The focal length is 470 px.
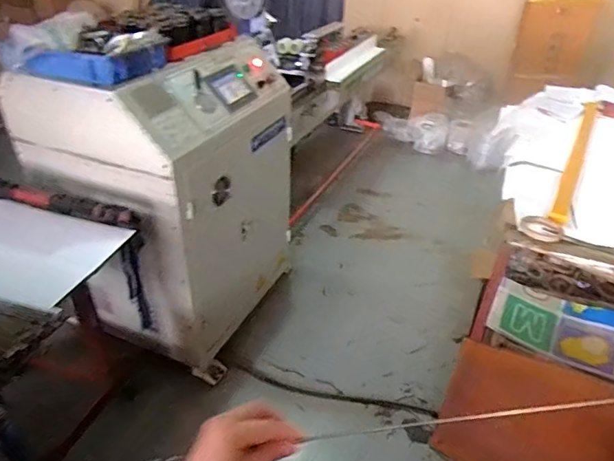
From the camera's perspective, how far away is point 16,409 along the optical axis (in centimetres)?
129.2

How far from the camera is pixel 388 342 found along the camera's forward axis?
6.943 ft

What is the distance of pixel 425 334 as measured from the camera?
2137 millimetres

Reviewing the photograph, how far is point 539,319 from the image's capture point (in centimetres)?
167.8

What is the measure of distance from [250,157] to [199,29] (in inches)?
18.76

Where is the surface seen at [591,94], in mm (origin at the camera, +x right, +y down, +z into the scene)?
(1128, -538, 1952)

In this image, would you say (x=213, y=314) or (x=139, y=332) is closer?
(x=139, y=332)

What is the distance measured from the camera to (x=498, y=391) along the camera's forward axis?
5.162ft

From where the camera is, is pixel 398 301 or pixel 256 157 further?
pixel 398 301

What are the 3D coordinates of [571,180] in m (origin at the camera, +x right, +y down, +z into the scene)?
(0.715, -0.134, 1.317)

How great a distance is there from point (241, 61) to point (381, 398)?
140.2cm

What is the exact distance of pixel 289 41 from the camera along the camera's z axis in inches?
104.42

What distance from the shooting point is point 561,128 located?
5.671 feet

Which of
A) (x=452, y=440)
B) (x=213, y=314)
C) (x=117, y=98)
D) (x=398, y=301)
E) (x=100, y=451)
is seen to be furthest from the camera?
(x=398, y=301)

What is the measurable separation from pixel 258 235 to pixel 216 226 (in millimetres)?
338

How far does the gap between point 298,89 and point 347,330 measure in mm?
1427

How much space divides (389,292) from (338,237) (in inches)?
23.39

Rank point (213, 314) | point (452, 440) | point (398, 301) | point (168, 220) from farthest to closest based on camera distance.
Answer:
point (398, 301), point (213, 314), point (452, 440), point (168, 220)

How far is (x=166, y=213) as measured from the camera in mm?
1379

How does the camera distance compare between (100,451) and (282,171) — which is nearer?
(100,451)

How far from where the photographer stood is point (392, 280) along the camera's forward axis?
2.464 metres

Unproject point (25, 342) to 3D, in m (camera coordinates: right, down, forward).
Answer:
(-0.563, 0.223, 0.920)

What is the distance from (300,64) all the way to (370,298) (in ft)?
4.505
